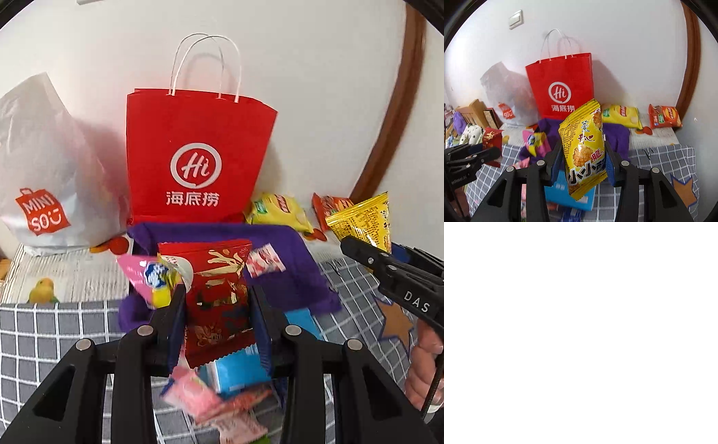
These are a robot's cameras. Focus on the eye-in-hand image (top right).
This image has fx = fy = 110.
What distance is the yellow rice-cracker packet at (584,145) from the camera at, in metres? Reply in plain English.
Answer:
The camera sees the yellow rice-cracker packet at (584,145) at a depth of 0.085m.
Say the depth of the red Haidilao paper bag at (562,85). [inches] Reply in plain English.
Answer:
The estimated depth of the red Haidilao paper bag at (562,85) from the camera is 13.1in.
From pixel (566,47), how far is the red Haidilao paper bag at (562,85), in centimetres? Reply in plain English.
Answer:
Pixel (566,47) and the red Haidilao paper bag at (562,85) are 16.8cm apart.
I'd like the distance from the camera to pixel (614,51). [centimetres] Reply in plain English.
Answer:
Pixel (614,51) appears at a camera distance of 33.2cm.
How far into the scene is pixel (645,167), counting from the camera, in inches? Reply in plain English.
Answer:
The distance between the lens and pixel (645,167) is 10.0in.
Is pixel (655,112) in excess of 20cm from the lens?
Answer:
yes
